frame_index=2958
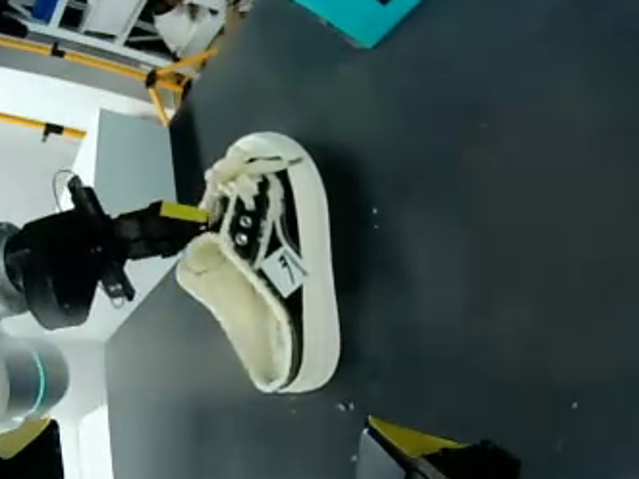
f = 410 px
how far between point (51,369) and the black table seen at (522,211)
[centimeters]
About 48.3 centimeters.

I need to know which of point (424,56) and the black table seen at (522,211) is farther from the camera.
Point (424,56).

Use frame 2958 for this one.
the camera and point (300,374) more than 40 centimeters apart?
No.

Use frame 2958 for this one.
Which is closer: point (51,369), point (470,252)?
Point (470,252).

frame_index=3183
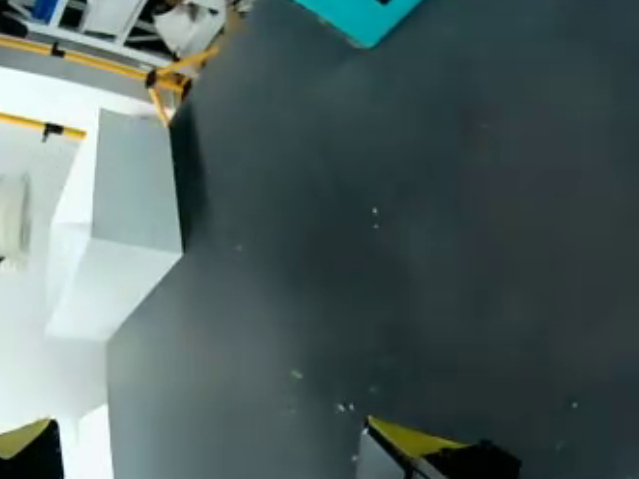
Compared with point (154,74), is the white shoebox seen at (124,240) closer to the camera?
Yes.

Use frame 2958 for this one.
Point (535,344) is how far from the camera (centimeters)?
About 22.2 centimeters.

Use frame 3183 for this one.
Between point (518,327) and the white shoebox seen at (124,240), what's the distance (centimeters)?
About 48.5 centimeters.

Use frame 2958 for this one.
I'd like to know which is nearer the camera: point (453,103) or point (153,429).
Point (453,103).

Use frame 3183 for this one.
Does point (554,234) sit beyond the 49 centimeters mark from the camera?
No.

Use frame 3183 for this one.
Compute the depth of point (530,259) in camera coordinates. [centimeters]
About 23.6 centimeters.

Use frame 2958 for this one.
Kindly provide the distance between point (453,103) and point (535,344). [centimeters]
About 18.3 centimeters.

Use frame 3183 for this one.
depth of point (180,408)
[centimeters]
About 49.6 centimeters.

